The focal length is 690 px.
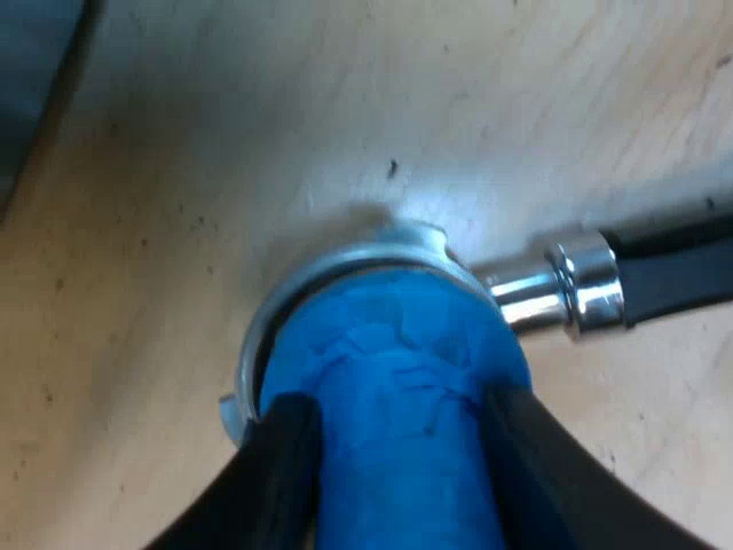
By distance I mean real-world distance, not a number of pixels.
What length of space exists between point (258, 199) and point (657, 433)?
0.13 metres

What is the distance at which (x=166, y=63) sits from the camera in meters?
0.17

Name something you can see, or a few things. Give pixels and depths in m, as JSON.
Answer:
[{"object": "pale wooden tabletop", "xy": [162, 265], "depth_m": 0.179}, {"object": "blue cylindrical tamper", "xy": [396, 390], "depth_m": 0.098}]

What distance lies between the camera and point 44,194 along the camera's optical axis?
0.569 feet

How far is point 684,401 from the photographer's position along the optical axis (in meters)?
0.20

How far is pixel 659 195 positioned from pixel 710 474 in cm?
8.3

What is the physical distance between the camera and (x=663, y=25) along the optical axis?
0.18 m

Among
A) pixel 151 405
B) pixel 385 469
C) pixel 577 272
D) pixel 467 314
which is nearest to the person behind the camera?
pixel 385 469

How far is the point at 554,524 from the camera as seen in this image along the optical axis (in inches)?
3.08

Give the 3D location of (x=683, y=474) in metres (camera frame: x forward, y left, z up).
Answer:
(0.201, -0.088, -0.052)

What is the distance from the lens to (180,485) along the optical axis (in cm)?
18.9

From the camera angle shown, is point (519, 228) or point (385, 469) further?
point (519, 228)

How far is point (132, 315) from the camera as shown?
180 millimetres

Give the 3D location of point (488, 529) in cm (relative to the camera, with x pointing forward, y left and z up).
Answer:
(8.4, -1.4, -2.9)

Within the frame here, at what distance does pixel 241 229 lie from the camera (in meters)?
0.18

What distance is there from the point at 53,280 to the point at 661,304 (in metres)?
0.15

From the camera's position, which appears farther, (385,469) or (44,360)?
(44,360)

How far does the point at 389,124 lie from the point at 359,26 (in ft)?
0.08
